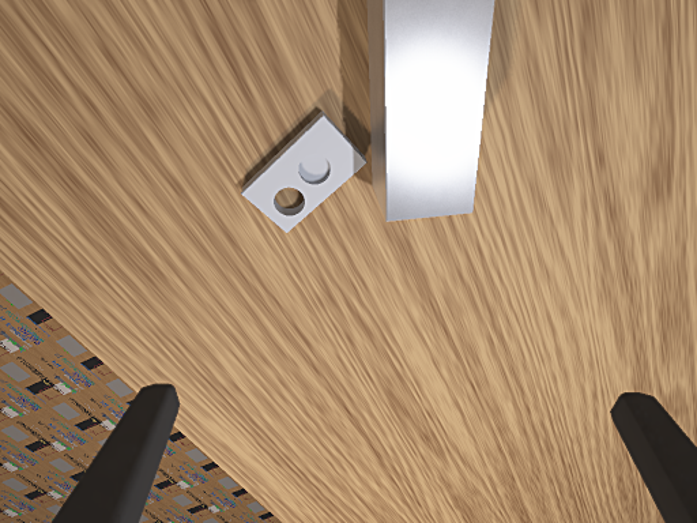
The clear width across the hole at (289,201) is 0.022 metres.
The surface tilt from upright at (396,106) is 90 deg.
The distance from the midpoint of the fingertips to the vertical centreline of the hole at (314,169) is 0.031 metres.
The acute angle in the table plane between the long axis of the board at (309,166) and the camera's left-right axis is 42 deg.
